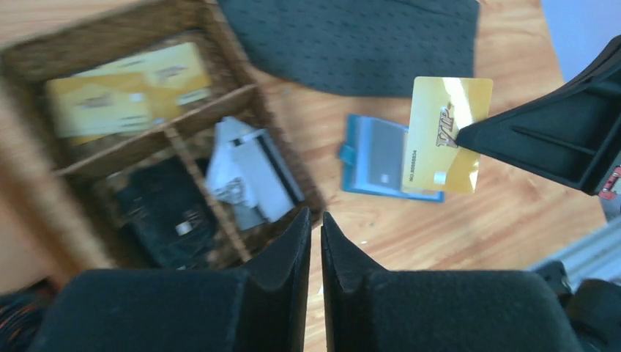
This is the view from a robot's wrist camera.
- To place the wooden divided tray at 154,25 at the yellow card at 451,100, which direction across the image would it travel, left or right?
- right
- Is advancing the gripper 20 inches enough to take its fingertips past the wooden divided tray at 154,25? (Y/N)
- Y
